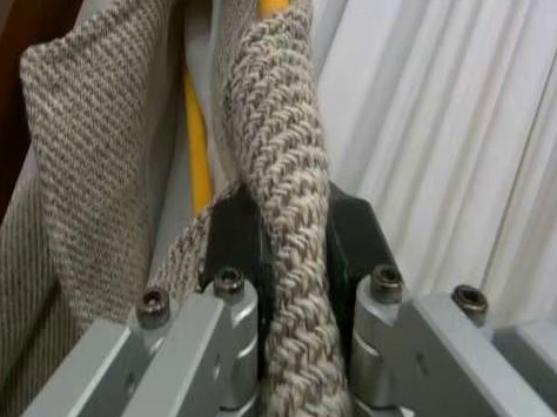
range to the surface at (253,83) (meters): 0.120
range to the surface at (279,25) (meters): 0.127
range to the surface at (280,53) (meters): 0.124
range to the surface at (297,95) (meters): 0.120
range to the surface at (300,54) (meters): 0.127
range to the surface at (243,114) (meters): 0.119
